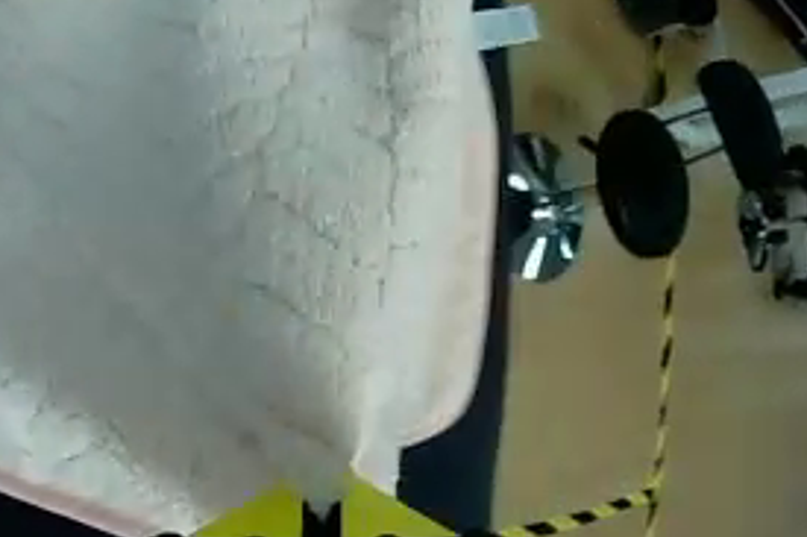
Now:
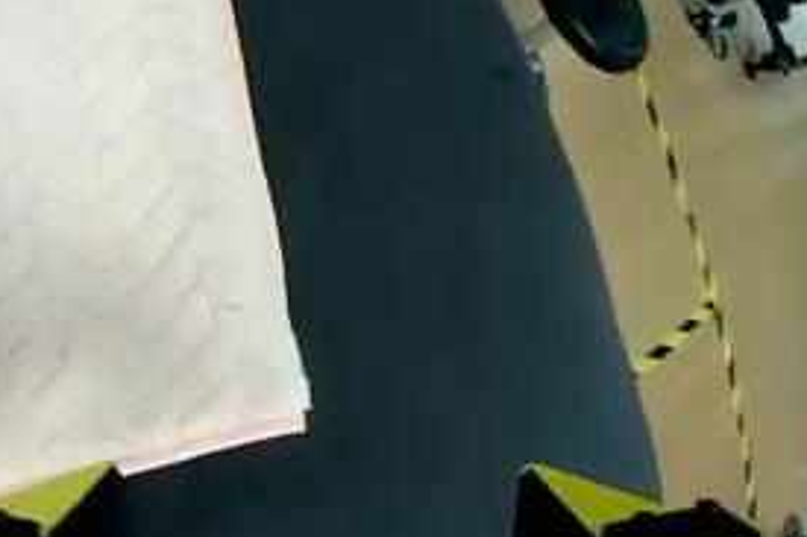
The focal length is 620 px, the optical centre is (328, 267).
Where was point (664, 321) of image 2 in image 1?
[600, 492]
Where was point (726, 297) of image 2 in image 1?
[667, 492]
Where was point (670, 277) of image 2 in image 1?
[623, 454]
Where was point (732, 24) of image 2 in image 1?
[779, 242]
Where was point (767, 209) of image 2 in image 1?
[742, 425]
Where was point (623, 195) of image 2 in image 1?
[609, 365]
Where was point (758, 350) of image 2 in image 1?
out of view
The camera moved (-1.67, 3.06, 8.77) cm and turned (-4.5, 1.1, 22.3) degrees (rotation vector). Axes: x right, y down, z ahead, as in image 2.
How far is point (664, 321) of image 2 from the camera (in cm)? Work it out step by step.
In image 1: (600, 492)
Lens distortion: too large to triangulate
Estimated depth ≈ 145.4 cm
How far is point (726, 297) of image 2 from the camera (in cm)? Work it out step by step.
In image 1: (667, 492)
Lens distortion: too large to triangulate
Estimated depth ≈ 161.9 cm
